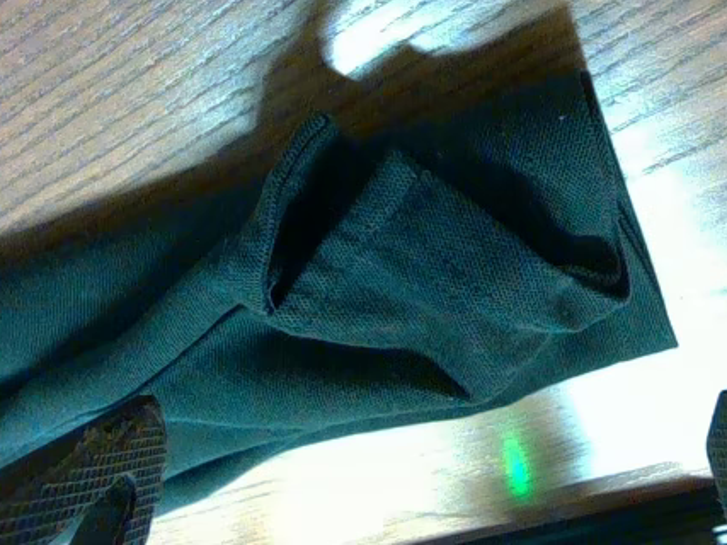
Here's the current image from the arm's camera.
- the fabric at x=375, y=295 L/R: left
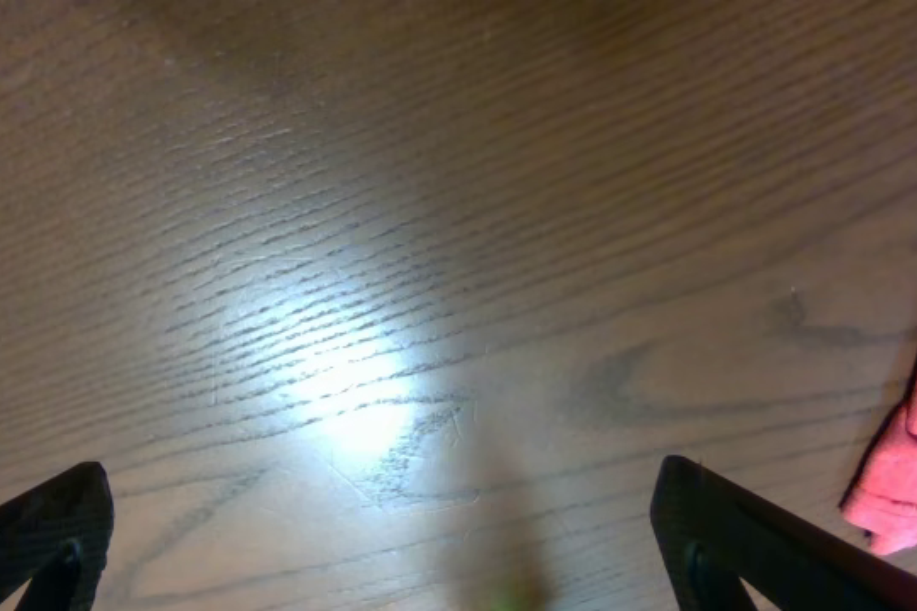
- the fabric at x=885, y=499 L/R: right
